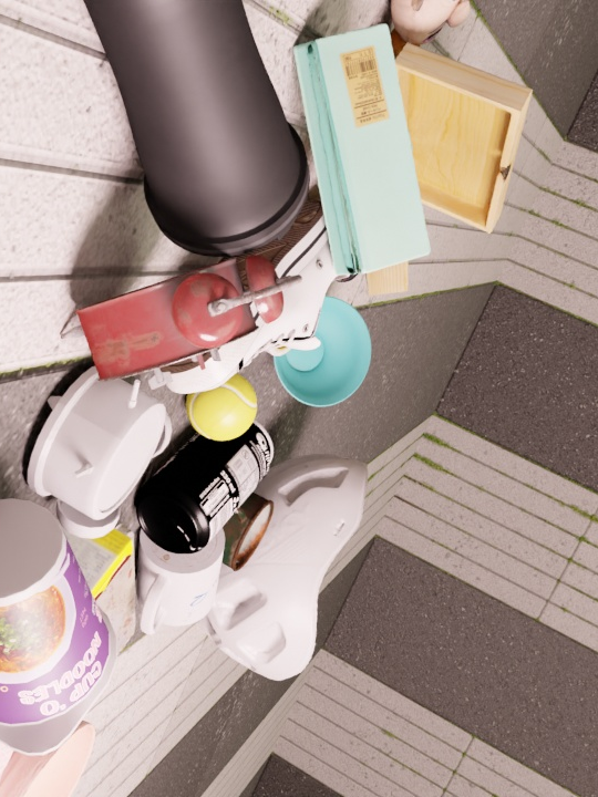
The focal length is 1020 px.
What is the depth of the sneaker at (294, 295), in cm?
83.0
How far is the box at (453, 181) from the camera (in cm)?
99.8
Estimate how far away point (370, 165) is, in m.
0.772
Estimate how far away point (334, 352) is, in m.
1.112
